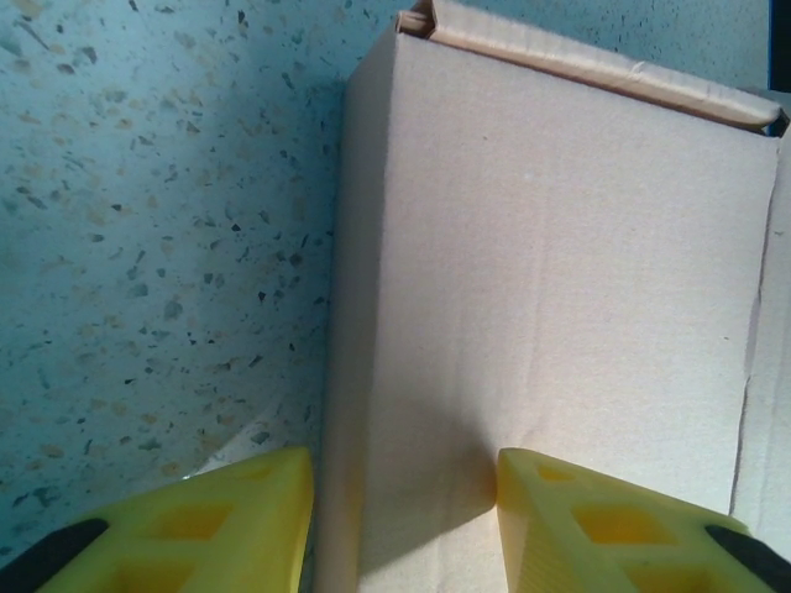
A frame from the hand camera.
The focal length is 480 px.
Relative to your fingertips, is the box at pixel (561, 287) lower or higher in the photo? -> Higher.
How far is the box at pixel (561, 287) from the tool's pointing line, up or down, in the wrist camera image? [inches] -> 1.2 inches up.
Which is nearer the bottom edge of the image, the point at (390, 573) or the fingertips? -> The point at (390, 573).
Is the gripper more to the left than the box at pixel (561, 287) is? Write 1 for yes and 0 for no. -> 1
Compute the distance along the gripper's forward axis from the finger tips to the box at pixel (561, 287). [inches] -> About 0.9 inches.
